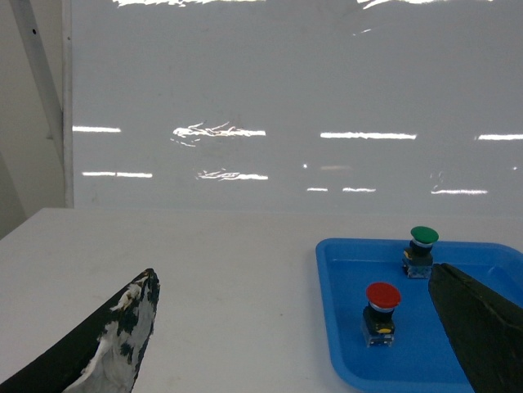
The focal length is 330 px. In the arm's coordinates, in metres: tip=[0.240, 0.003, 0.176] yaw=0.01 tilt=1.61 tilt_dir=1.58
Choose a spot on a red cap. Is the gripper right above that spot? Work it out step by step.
Red cap: pixel (384, 295)
Going straight down, the gripper lands: below the image
Error right in the image ~ 0.128 m
Error up in the image ~ 0.203 m
Image right, in the arm's axes = (cos(yaw), sin(yaw)) = (cos(0.01), sin(0.01)) = (1.000, 0.010)
Image up, in the arm's axes = (-sin(yaw), cos(yaw)) = (-0.010, 1.000)
Move = error right * image right + error up * image up = 0.128 * (1.000, 0.010) + 0.203 * (-0.010, 1.000) = (0.126, 0.204) m
Goal = tip + move = (0.240, 0.003) + (0.126, 0.204) = (0.366, 0.207) m
Length of the move = sqrt(0.126**2 + 0.204**2) = 0.240 m
Lined up (within 0.02 m)? 0.240 >= 0.02, so no
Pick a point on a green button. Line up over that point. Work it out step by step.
Green button: pixel (426, 235)
Going straight down, the gripper lands: below the image
Error right in the image ~ 0.228 m
Error up in the image ~ 0.326 m
Image right, in the arm's axes = (cos(yaw), sin(yaw)) = (cos(0.01), sin(0.01)) = (1.000, 0.010)
Image up, in the arm's axes = (-sin(yaw), cos(yaw)) = (-0.010, 1.000)
Move = error right * image right + error up * image up = 0.228 * (1.000, 0.010) + 0.326 * (-0.010, 1.000) = (0.225, 0.328) m
Goal = tip + move = (0.240, 0.003) + (0.225, 0.328) = (0.465, 0.331) m
Length of the move = sqrt(0.225**2 + 0.328**2) = 0.398 m
Lined up to begin with (within 0.02 m)? 0.398 >= 0.02, so no
